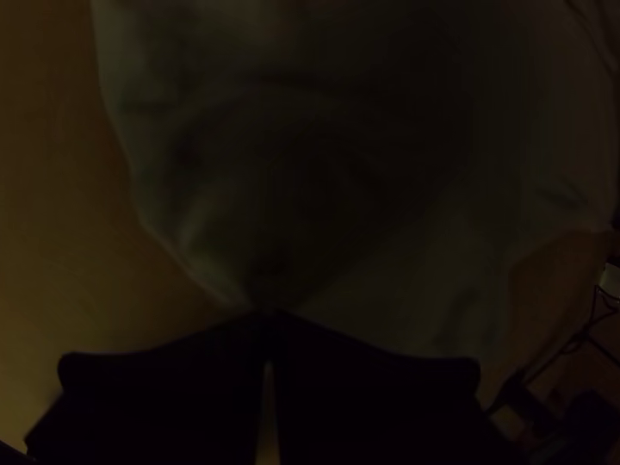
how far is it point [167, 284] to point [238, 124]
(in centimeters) approximately 7.2 centimetres
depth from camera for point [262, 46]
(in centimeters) approximately 10.2 centimetres
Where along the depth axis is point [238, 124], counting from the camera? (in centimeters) approximately 9.9 centimetres
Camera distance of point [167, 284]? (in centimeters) approximately 11.4 centimetres
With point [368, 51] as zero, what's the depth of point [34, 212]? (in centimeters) approximately -3.1 centimetres
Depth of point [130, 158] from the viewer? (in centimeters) approximately 9.8 centimetres
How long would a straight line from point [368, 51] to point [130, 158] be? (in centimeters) approximately 11.3 centimetres
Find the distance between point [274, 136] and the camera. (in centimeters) approximately 10.2 centimetres
